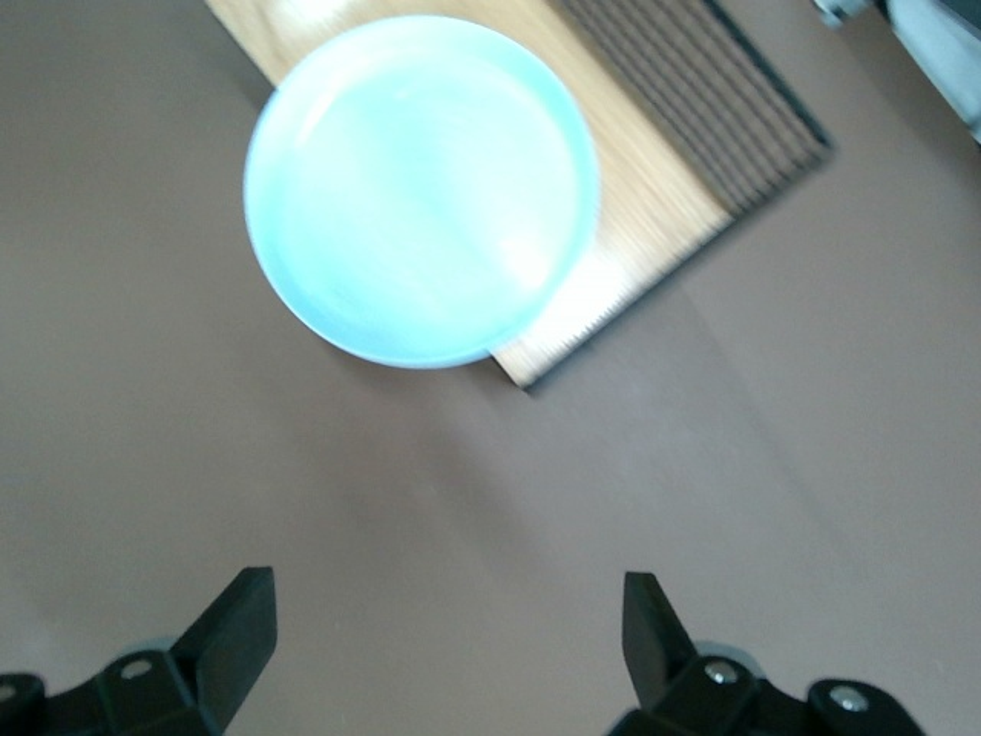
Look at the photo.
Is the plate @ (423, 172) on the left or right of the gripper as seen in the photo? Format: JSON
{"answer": "left"}
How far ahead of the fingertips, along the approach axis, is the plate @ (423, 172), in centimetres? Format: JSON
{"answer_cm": 18.0}
